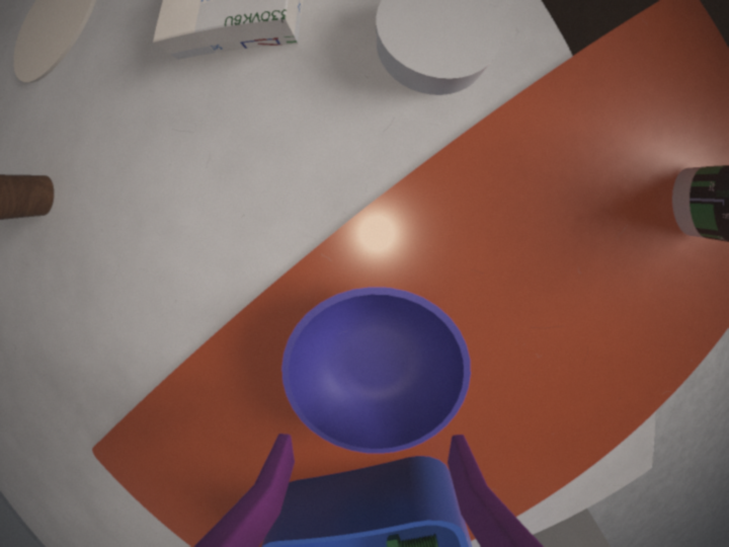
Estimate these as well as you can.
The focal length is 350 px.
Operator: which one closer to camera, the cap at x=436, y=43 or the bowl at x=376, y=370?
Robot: The nearer one is the cap.
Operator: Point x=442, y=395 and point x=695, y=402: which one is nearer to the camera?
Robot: Point x=442, y=395 is closer to the camera.
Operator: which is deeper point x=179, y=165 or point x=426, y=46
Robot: Point x=179, y=165 lies farther out.
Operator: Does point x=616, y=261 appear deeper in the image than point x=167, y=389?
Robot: No.
